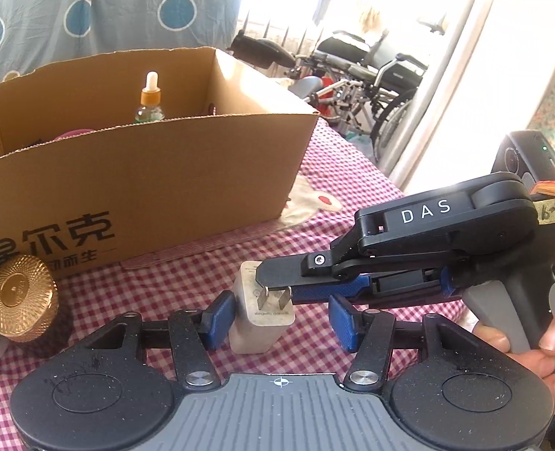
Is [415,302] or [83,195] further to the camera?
[415,302]

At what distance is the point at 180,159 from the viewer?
0.15 meters

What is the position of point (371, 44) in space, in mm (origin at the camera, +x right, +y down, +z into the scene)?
(572, -1118, 1372)

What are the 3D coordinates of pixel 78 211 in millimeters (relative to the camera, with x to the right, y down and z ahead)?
(-117, -9, 132)

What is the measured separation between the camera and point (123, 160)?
0.427 feet

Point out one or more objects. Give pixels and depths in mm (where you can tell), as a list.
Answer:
- dropper bottle (151, 100): 229 mm
- pink checked cloth (354, 180): 351 mm
- gold lid (20, 295)
- cardboard box (152, 166): 143 mm
- white charger (261, 315): 125 mm

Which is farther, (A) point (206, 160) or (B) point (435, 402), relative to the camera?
(A) point (206, 160)

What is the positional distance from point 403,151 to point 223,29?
1.12 metres

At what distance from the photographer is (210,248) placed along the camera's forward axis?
0.21 meters

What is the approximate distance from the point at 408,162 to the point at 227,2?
1.23m

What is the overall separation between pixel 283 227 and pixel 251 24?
1585 millimetres

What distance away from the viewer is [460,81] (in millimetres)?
795

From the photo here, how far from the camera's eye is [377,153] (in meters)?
1.27

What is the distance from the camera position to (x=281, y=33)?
1.42 m

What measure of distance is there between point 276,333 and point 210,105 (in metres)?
0.29

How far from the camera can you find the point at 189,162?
15.7 centimetres

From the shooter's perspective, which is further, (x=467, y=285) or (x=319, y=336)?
(x=319, y=336)

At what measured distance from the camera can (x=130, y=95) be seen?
269 millimetres
